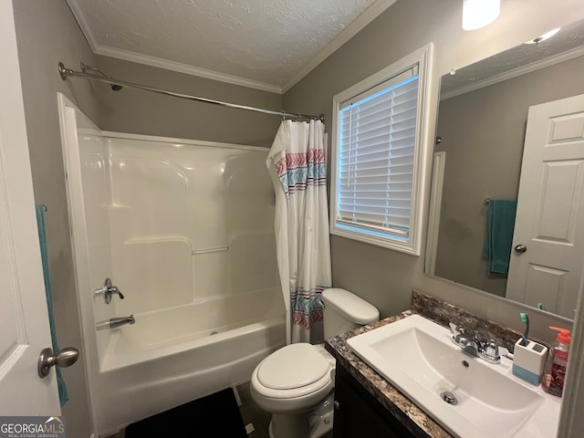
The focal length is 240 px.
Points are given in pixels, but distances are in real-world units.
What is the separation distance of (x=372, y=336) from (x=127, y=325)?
197 cm

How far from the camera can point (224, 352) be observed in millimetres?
1664

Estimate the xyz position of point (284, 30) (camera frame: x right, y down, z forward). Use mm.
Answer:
(-50, -1211, 1513)

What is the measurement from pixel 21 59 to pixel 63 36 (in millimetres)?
560

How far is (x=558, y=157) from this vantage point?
2.51 ft

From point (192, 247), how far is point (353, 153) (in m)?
1.66

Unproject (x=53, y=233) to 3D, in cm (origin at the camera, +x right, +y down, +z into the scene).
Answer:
(-105, 6, 104)

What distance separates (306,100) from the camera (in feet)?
6.68

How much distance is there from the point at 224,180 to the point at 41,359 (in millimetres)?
1902

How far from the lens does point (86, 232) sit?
1.33m

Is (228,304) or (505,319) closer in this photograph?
(505,319)

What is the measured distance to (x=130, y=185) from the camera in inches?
78.0

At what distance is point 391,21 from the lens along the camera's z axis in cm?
126

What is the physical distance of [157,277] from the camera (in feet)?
6.86

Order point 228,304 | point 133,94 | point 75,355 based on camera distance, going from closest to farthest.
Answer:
1. point 75,355
2. point 133,94
3. point 228,304

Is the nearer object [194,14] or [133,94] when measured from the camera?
[194,14]

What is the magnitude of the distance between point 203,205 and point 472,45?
2131 millimetres

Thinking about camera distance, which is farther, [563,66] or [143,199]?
[143,199]

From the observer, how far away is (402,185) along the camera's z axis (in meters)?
1.27

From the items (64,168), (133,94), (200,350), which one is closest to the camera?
(64,168)

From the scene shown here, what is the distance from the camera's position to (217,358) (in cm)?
165

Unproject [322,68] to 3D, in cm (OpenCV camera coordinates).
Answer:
(23, -114, 179)

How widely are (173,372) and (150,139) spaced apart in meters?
1.80
